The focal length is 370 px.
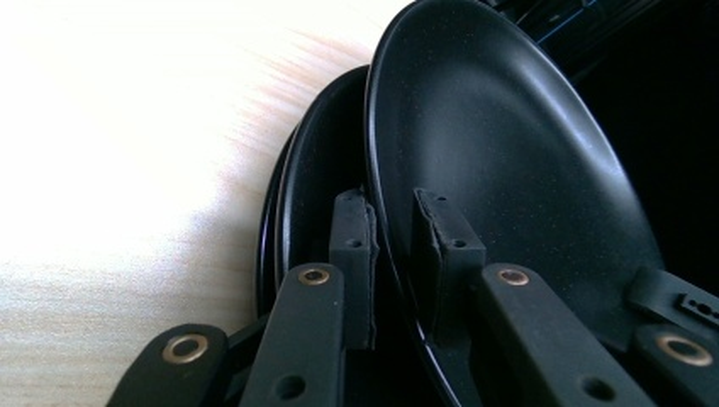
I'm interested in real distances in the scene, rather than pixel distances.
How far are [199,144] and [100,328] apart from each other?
0.207 feet

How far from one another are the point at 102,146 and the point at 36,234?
1.17 inches

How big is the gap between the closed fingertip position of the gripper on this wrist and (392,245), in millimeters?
19

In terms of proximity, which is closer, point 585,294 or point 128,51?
point 128,51

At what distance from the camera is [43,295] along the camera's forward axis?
0.269ft

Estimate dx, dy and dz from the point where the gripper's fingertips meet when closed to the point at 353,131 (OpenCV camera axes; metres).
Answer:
(-0.012, -0.032, 0.013)

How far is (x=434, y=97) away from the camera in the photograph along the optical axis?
175 mm

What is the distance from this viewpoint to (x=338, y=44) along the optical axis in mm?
214

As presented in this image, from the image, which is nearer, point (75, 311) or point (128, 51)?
point (75, 311)

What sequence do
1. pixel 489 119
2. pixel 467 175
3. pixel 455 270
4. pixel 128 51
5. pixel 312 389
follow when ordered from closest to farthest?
pixel 312 389, pixel 455 270, pixel 128 51, pixel 467 175, pixel 489 119

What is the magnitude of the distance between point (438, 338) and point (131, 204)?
89mm

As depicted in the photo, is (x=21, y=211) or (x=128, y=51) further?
(x=128, y=51)

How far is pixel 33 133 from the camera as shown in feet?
0.308

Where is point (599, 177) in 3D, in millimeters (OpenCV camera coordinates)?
(146, -16, 223)

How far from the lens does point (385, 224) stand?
9.6 centimetres

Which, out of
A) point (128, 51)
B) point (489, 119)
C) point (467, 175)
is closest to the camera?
point (128, 51)

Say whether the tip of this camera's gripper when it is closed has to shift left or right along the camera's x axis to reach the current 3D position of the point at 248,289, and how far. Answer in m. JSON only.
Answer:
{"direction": "left", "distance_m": 0.044}

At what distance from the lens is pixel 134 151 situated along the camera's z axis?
109 mm

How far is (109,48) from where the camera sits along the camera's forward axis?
4.63 inches

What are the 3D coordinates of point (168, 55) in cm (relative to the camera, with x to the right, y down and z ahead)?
(-6.9, -5.4, 13.2)

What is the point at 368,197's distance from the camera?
101 mm

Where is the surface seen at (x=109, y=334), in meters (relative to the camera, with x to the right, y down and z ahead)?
(-0.060, 0.031, 0.087)

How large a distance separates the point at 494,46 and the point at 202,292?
189 mm

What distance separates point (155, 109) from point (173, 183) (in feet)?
0.089

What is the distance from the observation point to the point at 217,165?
126 millimetres

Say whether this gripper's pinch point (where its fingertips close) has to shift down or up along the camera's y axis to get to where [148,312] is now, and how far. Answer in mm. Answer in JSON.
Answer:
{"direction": "down", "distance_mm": 21}

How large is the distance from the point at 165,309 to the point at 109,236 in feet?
0.079
